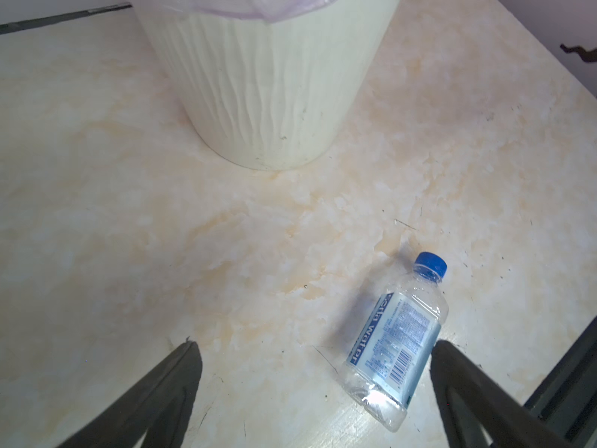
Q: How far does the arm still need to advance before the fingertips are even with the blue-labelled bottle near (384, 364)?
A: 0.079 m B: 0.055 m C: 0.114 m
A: A
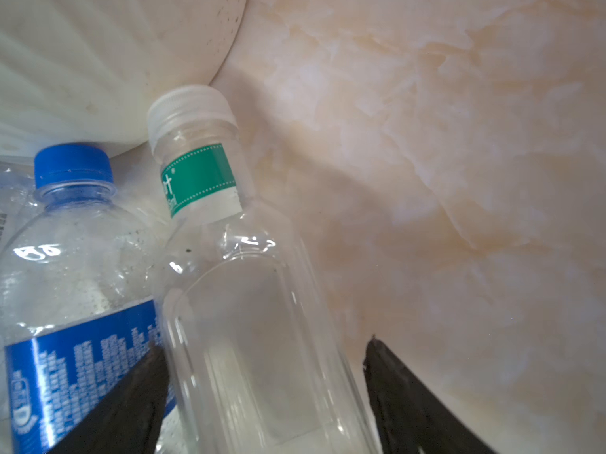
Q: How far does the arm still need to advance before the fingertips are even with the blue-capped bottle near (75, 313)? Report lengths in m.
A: 0.006 m
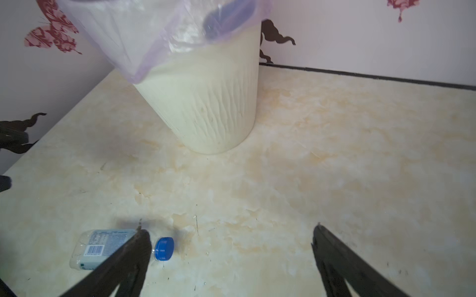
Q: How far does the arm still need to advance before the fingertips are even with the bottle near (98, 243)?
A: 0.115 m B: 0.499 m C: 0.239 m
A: A
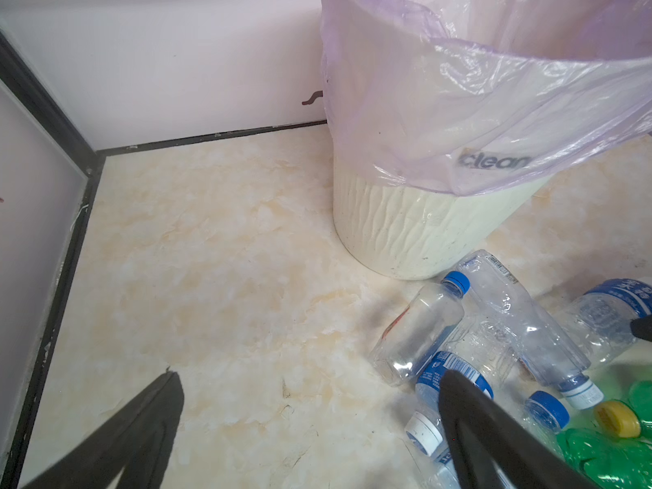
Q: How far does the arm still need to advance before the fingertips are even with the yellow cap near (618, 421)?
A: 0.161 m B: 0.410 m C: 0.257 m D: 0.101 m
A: D
